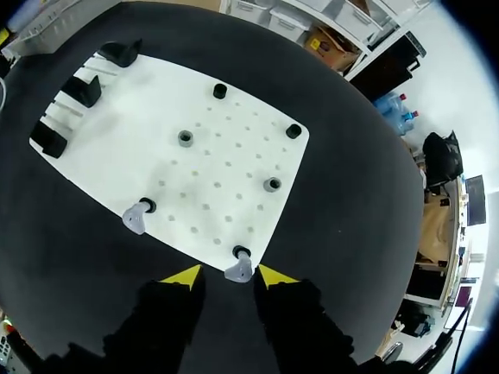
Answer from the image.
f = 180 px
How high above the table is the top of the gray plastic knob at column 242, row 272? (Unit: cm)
3.9
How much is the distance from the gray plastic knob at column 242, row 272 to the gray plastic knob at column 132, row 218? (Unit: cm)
7.6
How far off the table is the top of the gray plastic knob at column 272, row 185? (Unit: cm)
1.6
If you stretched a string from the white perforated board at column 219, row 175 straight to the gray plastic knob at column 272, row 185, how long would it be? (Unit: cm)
4.4
